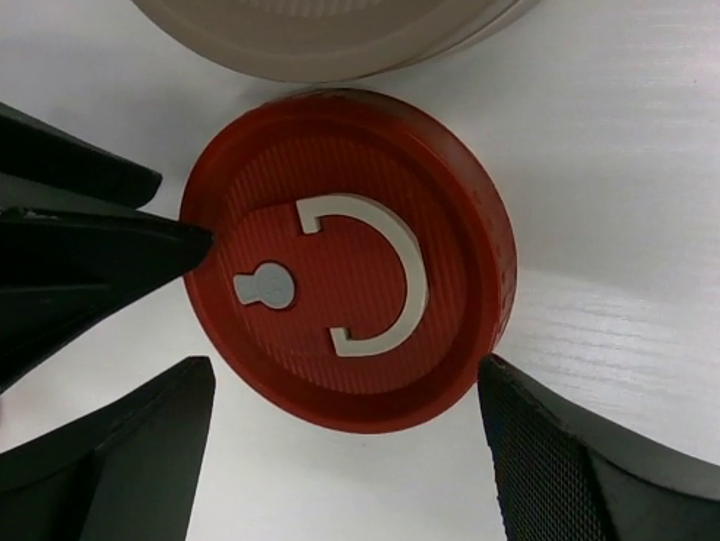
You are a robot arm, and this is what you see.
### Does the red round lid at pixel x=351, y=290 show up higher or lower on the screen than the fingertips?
The red round lid at pixel x=351, y=290 is higher in the photo.

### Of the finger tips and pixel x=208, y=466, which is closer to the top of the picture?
The finger tips are closer to the top edge than pixel x=208, y=466.

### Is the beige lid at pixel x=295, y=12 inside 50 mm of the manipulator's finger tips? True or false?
False

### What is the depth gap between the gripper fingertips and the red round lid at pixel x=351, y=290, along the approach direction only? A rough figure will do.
Something like 4 cm.

